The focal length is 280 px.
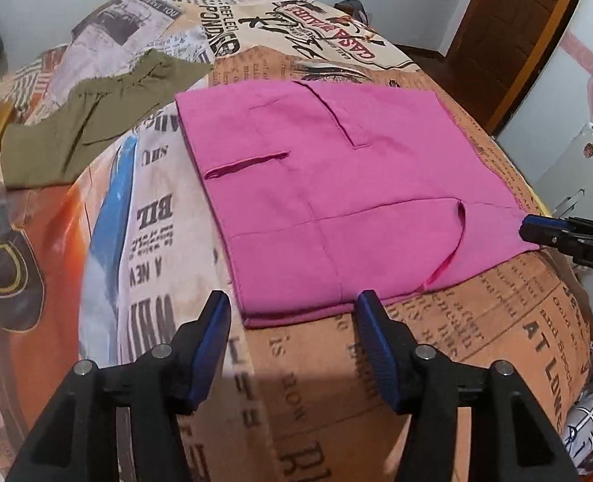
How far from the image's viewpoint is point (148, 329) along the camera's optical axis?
0.119m

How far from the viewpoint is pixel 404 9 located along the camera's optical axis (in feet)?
4.459

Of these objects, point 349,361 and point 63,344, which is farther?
point 63,344

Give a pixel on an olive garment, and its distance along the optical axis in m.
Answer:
(99,113), 0.288 m

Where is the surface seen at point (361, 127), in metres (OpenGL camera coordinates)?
(0.047, 0.080, -0.186)

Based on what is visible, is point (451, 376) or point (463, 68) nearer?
point (451, 376)

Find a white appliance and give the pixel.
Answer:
[585,178]

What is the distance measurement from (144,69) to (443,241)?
450 mm

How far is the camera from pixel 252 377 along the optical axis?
4.18 inches

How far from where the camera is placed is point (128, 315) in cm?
12.4

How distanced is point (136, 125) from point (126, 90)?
11.0 cm

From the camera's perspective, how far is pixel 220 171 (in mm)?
146

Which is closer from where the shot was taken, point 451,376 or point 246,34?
point 451,376

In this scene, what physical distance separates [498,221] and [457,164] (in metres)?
0.085

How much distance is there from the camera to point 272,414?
0.096m

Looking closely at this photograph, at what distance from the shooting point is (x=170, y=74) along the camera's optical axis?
0.323 meters

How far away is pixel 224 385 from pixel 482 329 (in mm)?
123

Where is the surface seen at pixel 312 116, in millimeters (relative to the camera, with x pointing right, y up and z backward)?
(11, 85, -180)

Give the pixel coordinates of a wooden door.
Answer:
(516, 17)

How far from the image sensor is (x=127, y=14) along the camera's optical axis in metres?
0.364
